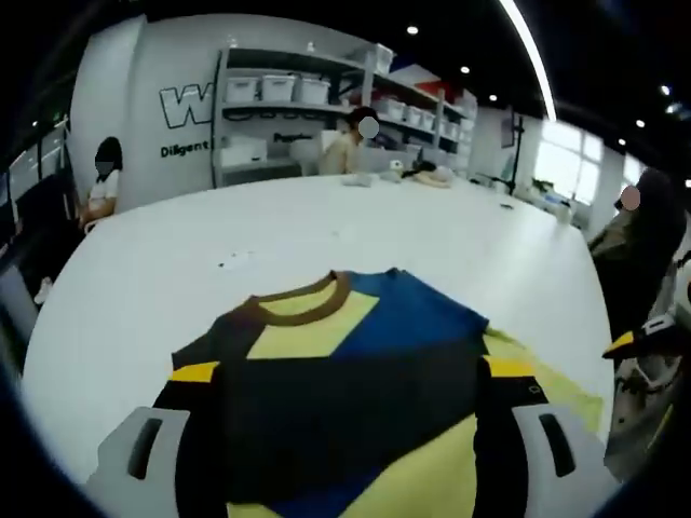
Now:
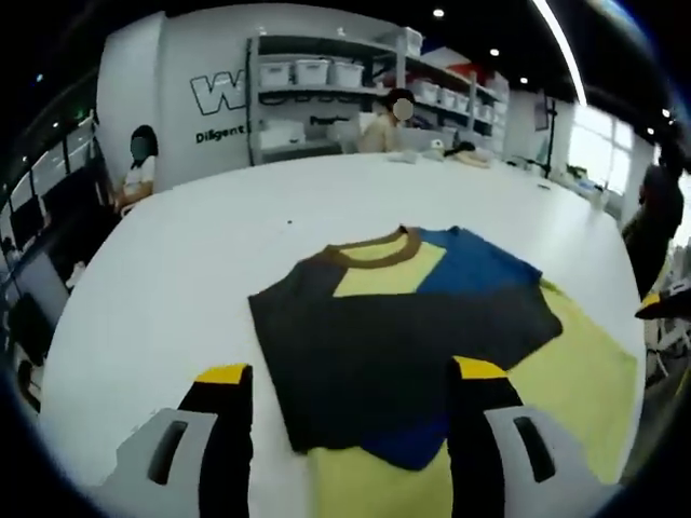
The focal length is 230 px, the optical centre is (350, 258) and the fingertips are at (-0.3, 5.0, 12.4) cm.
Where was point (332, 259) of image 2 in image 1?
[251, 314]
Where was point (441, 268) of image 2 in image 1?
[368, 322]
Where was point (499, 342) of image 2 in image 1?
[421, 411]
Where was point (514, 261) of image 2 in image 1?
[457, 309]
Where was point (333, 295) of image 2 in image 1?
[246, 357]
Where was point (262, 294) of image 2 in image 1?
[184, 351]
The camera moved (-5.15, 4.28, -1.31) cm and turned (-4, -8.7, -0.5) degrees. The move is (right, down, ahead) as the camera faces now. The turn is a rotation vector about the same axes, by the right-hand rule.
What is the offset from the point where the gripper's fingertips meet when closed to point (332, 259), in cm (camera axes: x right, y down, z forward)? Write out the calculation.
Same point in image 1: (251, 314)
Lens distortion: too large to triangulate
Depth by eye ~ 26.5 cm
Right of the camera = (x - centre x) * depth / focal length = (332 - 350) * 26.5 / 230 = -2.1 cm
Down from the camera = (y - centre y) * depth / focal length = (259 - 258) * 26.5 / 230 = 0.1 cm
From the fingertips = (right, down, depth) - fingertips = (-2.1, 0.1, 26.5) - (-0.3, 5.0, 12.4) = (-1.8, -4.9, 14.1) cm
Between the fingers? no
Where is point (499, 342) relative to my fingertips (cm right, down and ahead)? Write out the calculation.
Same point in image 1: (421, 411)
Lens distortion: too large to triangulate
Depth by eye ~ 16.4 cm
Right of the camera ~ 13.3 cm
Down from the camera ~ 7.5 cm
From the fingertips = (right, down, depth) - fingertips = (13.3, 7.5, 16.4) - (-0.3, 5.0, 12.4) = (13.6, 2.5, 4.0) cm
Between the fingers? no
